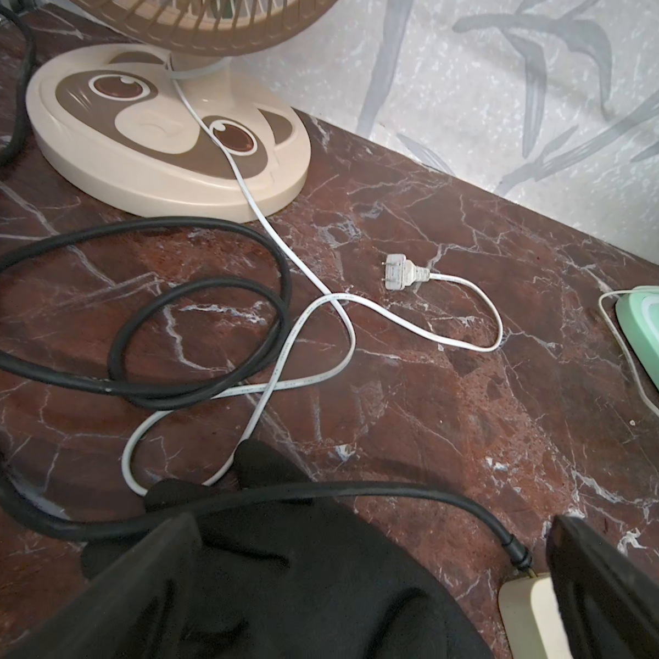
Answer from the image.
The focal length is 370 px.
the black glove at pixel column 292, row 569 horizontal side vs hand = Left
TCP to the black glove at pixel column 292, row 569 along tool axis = 4.6 cm
